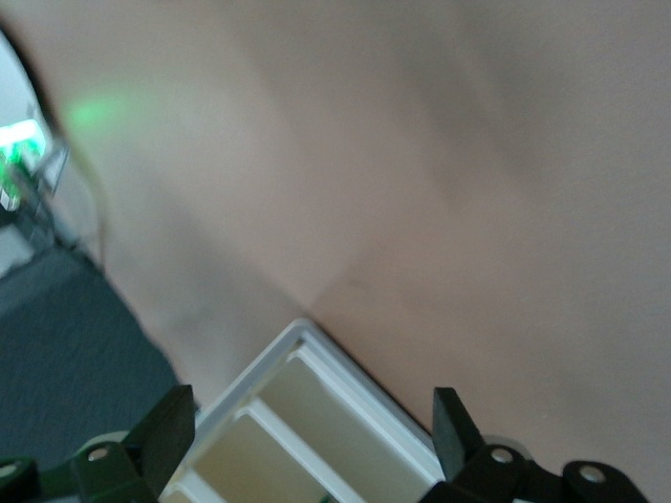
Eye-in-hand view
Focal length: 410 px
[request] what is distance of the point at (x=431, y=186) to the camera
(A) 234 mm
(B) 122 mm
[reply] A
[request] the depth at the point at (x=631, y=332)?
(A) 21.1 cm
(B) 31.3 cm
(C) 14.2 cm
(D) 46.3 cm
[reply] A
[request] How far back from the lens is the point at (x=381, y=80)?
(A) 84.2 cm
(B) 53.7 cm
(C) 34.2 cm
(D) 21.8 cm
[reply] D
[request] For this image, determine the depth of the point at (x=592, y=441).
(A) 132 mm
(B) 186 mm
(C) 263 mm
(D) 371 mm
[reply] C
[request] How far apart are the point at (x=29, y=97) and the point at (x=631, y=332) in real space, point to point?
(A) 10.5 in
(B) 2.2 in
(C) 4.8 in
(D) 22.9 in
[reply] D
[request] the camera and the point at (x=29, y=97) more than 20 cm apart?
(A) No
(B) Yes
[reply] B
